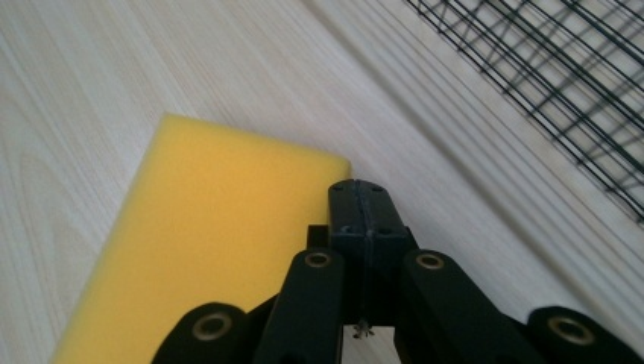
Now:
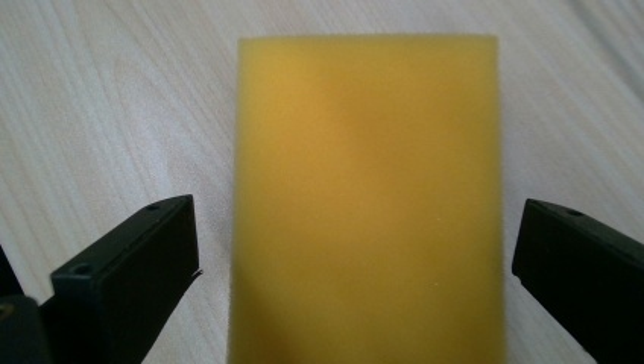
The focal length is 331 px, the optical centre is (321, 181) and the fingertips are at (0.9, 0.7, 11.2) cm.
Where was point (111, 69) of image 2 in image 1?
[19, 159]
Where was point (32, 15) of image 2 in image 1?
out of view
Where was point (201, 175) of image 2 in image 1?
[83, 242]
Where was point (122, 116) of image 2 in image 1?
[24, 198]
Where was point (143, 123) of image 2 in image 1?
[40, 203]
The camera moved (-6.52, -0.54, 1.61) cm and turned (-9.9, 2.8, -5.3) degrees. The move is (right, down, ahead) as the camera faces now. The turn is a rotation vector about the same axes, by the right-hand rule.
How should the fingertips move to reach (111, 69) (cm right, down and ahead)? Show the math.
In image 1: (19, 159)
Lens distortion: small
Without the rotation = (19, 159) rotated by (9.9, -2.8, 5.3) degrees = (-17, 66)
Disparity in x = -17 − 111 = -128 px
Pixels from centre = -17 − 321 = -338 px
Depth = (focal length × move right − pixels from centre × move ahead) ÷ disparity = (331 × (-6.52) − (-338) × 1.61) ÷ (-128) = (-2158.12 − (-544.18)) ÷ (-128) = -1613.94 ÷ (-128) = 12.6 cm
Right of the camera = (x − centre x) × depth ÷ focal length = (111 − 321) × 12.6 ÷ 331 = -8.0 cm
Down from the camera = (y − centre y) × depth ÷ focal length = (69 − 181) × 12.6 ÷ 331 = -4.3 cm
From the fingertips = (right, down, depth) − fingertips = (-8.0, -4.3, 12.6) − (0.9, 0.7, 11.2) = (-8.9, -5.0, 1.4) cm
Would the fingertips close on that exact spot? no
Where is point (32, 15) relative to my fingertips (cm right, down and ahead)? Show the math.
In image 1: out of view, so can't triangulate
Depth ≈ 12.9 cm
Right of the camera = (x − centre x) × depth ÷ focal length = (32 − 321) × 12.9 ÷ 331 = -11.3 cm
Down from the camera = (y − centre y) × depth ÷ focal length = (15 − 181) × 12.9 ÷ 331 = -6.5 cm
From the fingertips = (right, down, depth) − fingertips = (-11.3, -6.5, 12.9) − (0.9, 0.7, 11.2) = (-12.2, -7.2, 1.7) cm
Would the fingertips close on that exact spot? no
